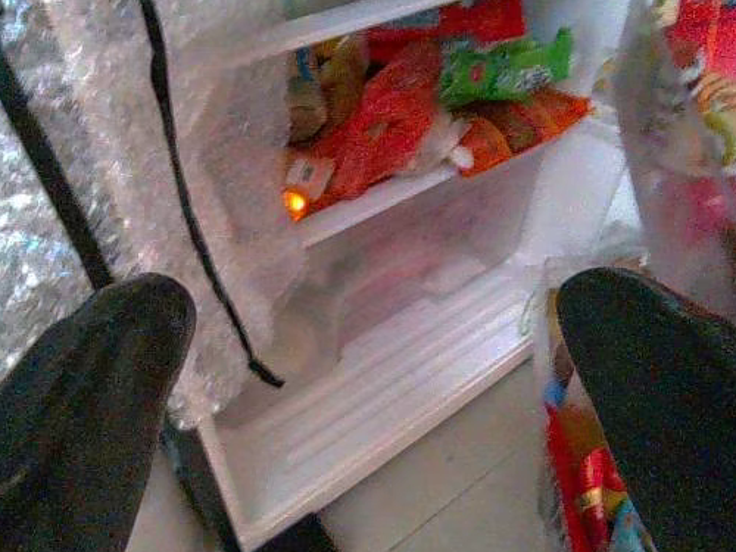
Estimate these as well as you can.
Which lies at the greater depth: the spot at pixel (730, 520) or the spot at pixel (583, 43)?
That would be the spot at pixel (583, 43).

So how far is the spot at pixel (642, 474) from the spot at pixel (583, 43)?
Close to 70.9 cm.

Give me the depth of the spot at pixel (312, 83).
Maybe 55.9 cm.

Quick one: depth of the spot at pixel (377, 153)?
About 61.5 cm from the camera.

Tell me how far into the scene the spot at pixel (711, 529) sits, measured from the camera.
7.3 cm.

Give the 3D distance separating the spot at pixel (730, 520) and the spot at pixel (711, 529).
Close to 0.4 cm.

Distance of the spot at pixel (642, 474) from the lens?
Close to 8.6 cm.

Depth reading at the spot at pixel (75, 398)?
About 6.6 cm.

